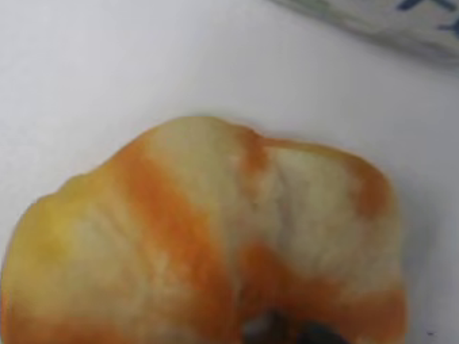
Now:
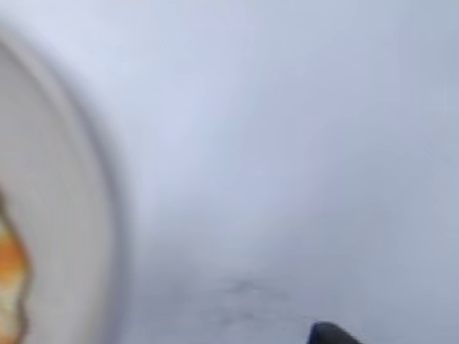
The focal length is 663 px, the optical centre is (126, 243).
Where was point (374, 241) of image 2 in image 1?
hidden
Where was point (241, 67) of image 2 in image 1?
out of view
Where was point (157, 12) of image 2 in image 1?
out of view
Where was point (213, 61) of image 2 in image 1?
out of view
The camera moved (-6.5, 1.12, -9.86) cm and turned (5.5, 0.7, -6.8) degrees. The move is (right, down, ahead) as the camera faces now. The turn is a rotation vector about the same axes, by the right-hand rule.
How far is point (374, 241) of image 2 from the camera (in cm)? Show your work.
In image 1: hidden, so can't triangulate
Depth ≈ 25.8 cm
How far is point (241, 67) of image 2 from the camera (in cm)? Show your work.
In image 1: out of view, so can't triangulate
Depth ≈ 25.0 cm
